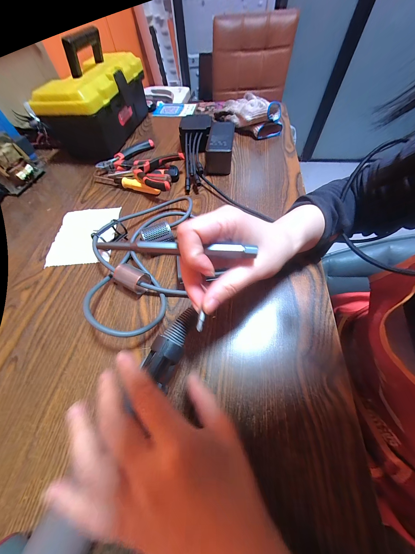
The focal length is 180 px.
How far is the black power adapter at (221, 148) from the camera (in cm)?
41.0
